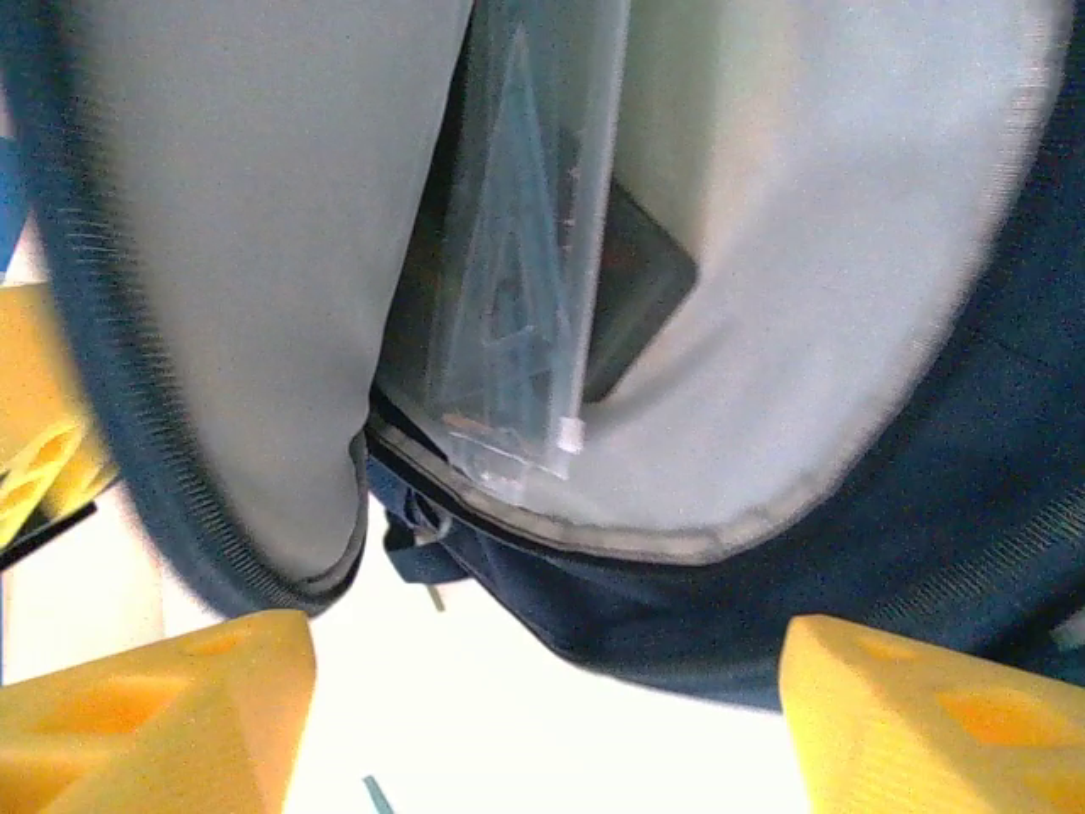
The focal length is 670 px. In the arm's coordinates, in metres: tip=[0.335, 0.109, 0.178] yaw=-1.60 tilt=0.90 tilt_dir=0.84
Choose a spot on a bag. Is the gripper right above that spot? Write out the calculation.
Bag: at (848, 560)
Going straight down, the gripper lands at: (857, 552)
Offset right in the picture: about -0.002 m
Offset up in the picture: about -0.002 m
Picture right, in the arm's axes = (cos(yaw), sin(yaw)) = (cos(-1.60), sin(-1.60)) = (-0.029, -1.000)
Picture up, in the arm's axes = (-sin(yaw), cos(yaw)) = (1.000, -0.029)
Move = offset right * picture right + offset up * picture up = -0.002 * (-0.029, -1.000) + (-0.002) * (1.000, -0.029) = (-0.002, 0.002) m
Target = tip + move = (0.335, 0.109) + (-0.002, 0.002) = (0.333, 0.111) m
Length of the move = sqrt((-0.002)^2 + 0.002^2) = 0.003 m
Lined up (within 0.02 m)? 0.003 < 0.02, so yes
